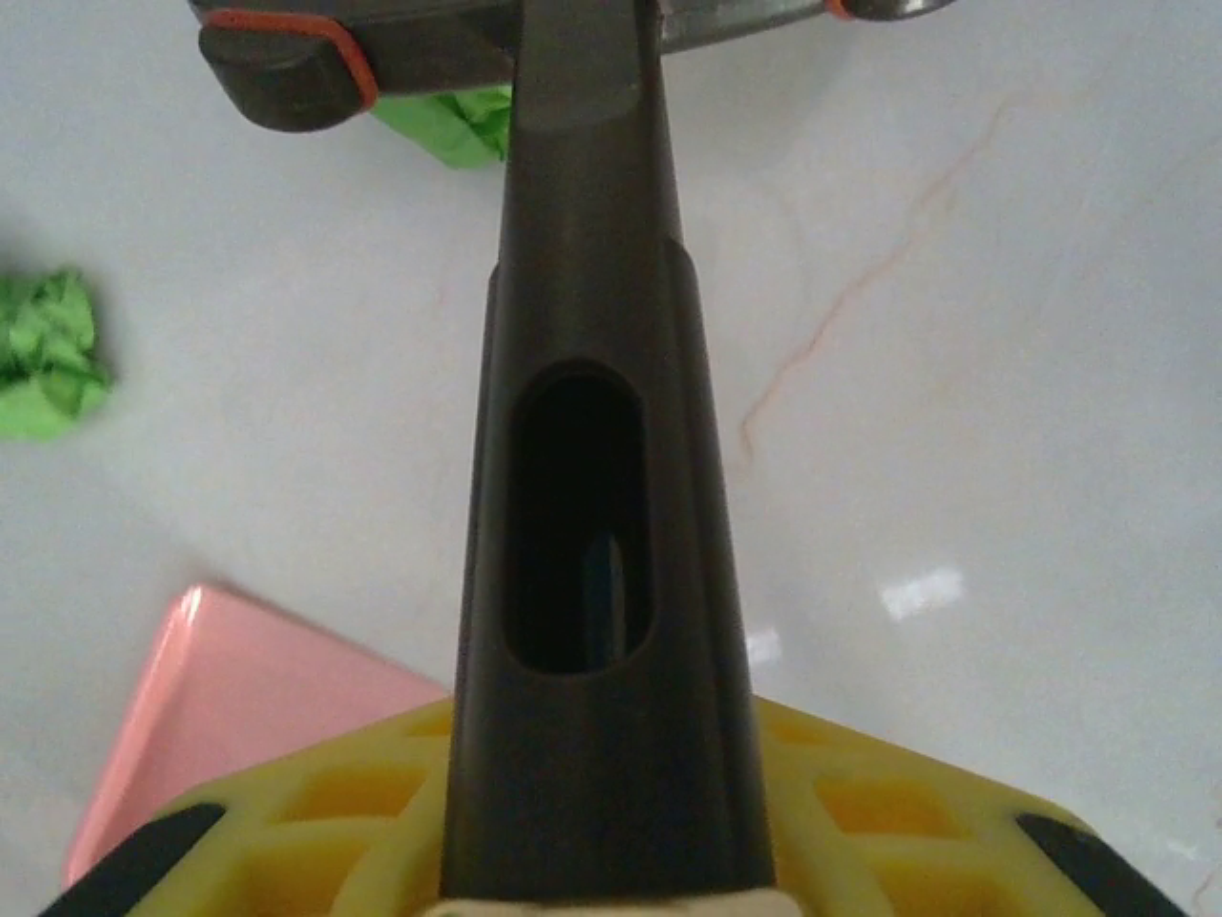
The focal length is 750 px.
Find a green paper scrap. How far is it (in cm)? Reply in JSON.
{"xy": [52, 377], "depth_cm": 20.4}
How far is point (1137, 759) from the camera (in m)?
0.227
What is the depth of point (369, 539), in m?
0.227
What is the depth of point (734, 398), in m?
0.209
